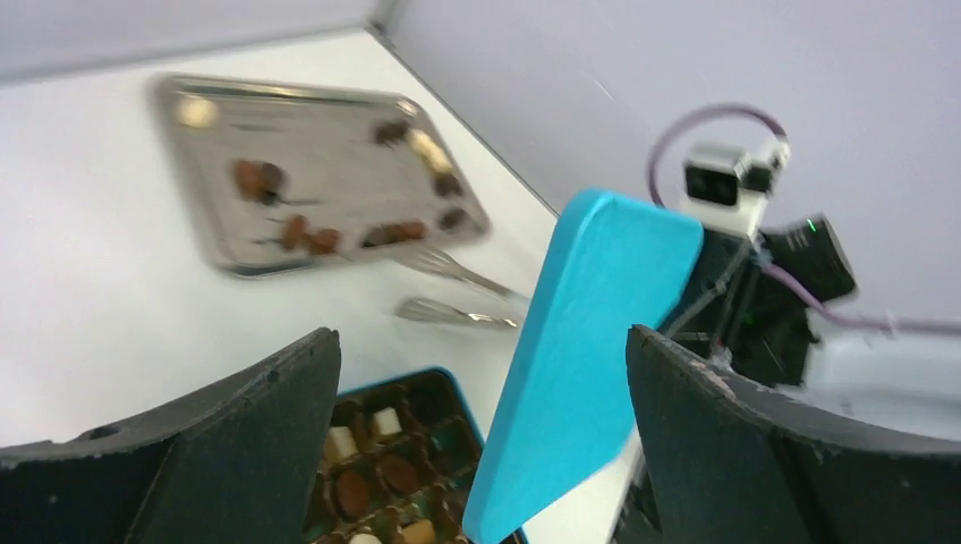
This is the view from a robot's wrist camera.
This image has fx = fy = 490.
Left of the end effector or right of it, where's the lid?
Right

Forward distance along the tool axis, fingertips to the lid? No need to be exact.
8 cm

